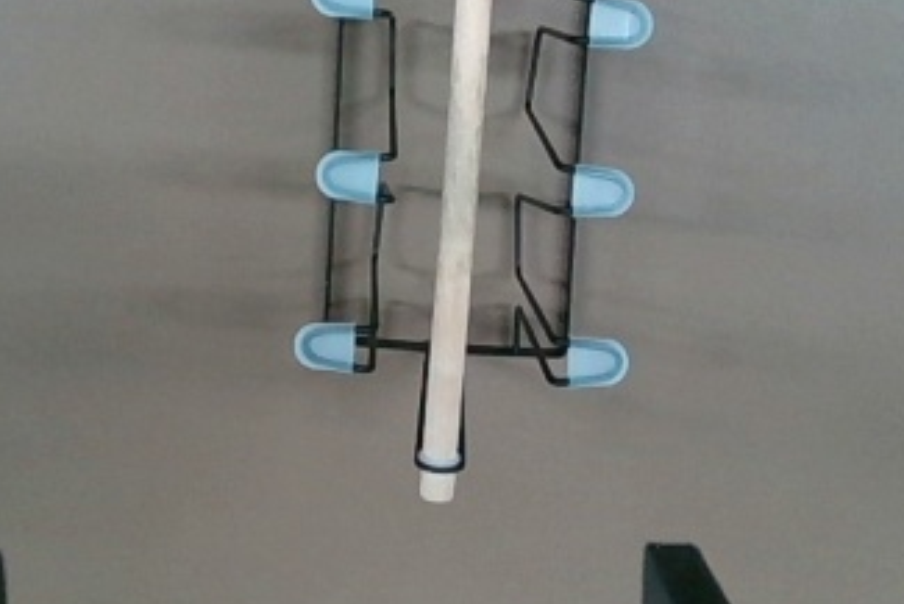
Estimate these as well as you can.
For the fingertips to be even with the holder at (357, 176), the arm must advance 36.4cm.
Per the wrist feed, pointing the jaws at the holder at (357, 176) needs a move up.
